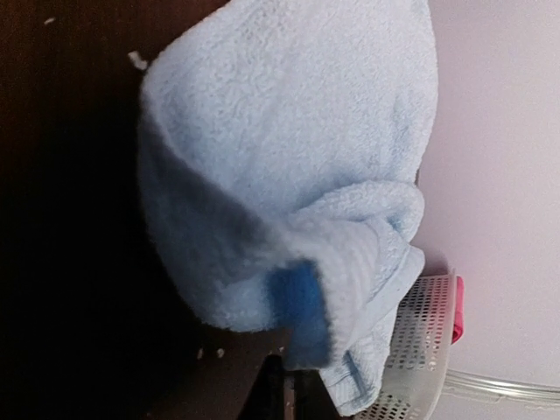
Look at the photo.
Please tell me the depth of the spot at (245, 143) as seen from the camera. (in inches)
It's about 2.8in away.

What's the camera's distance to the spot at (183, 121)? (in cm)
5.5cm or so.

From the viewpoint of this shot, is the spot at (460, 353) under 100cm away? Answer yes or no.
Yes.

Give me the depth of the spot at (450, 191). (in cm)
The spot at (450, 191) sits about 50.8cm away.

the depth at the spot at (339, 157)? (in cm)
Approximately 12.9cm.

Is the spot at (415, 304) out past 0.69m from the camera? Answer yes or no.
No.

